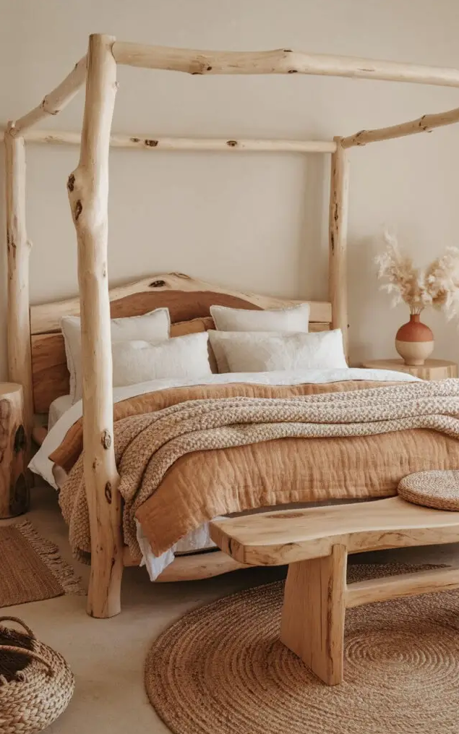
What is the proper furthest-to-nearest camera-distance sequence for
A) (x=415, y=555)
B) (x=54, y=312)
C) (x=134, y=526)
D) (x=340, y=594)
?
(x=54, y=312)
(x=415, y=555)
(x=134, y=526)
(x=340, y=594)

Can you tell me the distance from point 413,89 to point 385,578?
11.6ft

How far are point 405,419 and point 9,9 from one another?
9.26ft

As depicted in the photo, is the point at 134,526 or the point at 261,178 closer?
the point at 134,526

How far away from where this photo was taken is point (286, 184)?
4848mm

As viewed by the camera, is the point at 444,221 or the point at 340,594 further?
the point at 444,221

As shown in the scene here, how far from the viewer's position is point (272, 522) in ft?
7.97

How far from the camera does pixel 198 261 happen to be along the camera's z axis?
468cm

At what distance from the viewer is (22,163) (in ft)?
13.3

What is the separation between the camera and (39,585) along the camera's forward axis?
3.06 m

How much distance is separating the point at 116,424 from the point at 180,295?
5.17 ft

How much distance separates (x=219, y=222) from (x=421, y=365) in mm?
1428

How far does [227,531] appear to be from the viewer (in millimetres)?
2347

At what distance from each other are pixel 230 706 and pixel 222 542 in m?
0.43

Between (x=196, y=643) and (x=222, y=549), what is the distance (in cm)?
41

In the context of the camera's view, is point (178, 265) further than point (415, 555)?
Yes

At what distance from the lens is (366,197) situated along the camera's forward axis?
16.6 feet

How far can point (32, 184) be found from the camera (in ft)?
14.0

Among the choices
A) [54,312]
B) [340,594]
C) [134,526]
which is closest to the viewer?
[340,594]

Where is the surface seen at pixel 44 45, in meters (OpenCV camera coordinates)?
(-0.93, -1.61, 4.21)

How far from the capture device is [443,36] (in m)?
5.10

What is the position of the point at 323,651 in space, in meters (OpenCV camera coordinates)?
(0.26, 0.79, 2.34)

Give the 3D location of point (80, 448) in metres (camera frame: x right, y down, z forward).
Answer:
(-0.57, 0.31, 3.21)
